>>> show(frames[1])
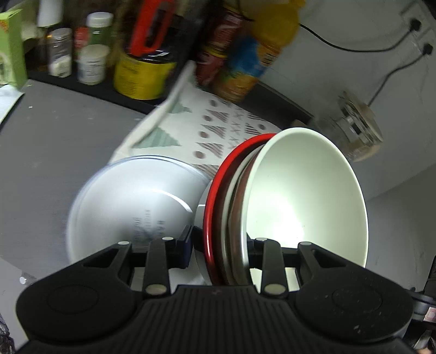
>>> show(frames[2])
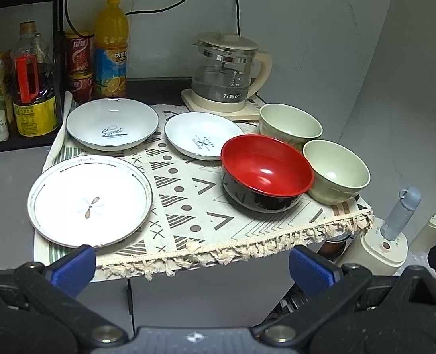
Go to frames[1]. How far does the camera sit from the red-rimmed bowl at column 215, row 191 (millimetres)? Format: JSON {"result_mm": 120}
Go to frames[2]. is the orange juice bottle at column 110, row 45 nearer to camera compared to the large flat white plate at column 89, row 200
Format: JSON {"result": false}
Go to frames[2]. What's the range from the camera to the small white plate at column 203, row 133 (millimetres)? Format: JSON {"result_mm": 654}
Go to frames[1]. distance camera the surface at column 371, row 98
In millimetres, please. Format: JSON {"result_mm": 412}
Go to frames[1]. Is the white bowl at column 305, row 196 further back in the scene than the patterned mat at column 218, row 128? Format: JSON {"result": false}
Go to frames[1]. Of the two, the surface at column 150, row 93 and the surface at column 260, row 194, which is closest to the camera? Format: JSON {"result": "surface at column 260, row 194"}
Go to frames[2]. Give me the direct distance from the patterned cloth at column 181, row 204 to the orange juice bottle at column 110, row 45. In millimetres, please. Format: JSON {"result_mm": 388}
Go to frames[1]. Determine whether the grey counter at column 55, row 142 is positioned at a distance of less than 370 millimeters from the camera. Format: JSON {"result": true}
